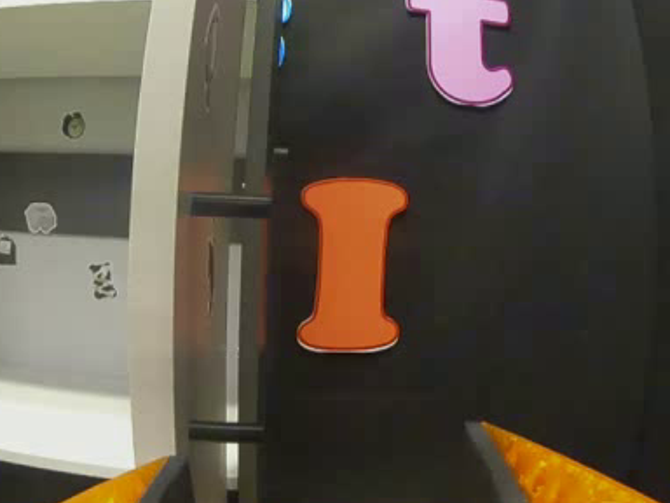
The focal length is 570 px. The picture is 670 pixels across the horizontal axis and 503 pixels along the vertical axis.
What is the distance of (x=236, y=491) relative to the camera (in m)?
0.373

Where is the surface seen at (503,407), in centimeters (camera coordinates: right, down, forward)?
(24.2, 25.6, 75.4)

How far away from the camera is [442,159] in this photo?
0.745 m

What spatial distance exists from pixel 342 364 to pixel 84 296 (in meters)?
0.342

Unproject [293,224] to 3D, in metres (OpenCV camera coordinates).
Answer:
(-0.052, -0.039, 0.717)

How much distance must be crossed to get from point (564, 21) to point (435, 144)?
1.126 ft

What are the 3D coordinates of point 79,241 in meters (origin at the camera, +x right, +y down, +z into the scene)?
(-0.274, -0.009, 0.560)

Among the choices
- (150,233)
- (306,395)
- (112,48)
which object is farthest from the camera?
(306,395)

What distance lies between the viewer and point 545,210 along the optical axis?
30.13 inches

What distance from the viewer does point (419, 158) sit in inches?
29.17

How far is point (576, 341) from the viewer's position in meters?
0.770

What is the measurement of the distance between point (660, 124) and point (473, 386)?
582mm

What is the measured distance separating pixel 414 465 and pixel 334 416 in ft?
0.481

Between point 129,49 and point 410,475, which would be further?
point 410,475

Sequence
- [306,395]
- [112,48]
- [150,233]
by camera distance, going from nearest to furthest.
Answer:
1. [150,233]
2. [112,48]
3. [306,395]

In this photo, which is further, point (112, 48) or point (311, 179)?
point (311, 179)

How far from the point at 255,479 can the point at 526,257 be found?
0.534 meters

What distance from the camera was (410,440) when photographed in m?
0.736

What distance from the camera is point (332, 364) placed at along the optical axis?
723mm

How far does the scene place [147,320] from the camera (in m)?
0.148

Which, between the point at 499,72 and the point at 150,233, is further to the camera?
the point at 499,72

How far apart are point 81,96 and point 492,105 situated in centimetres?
55.0

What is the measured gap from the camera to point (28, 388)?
49.6 cm
